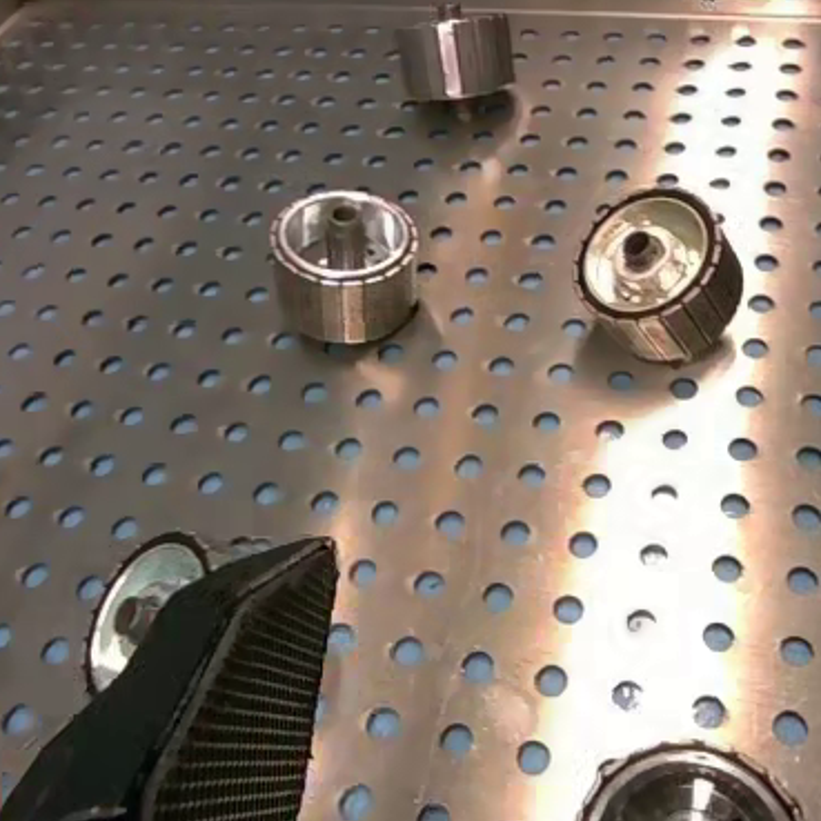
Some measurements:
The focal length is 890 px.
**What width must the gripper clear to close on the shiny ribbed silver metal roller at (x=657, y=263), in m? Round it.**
0.05 meters.

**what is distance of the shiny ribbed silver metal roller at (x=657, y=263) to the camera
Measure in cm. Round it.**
25 centimeters.

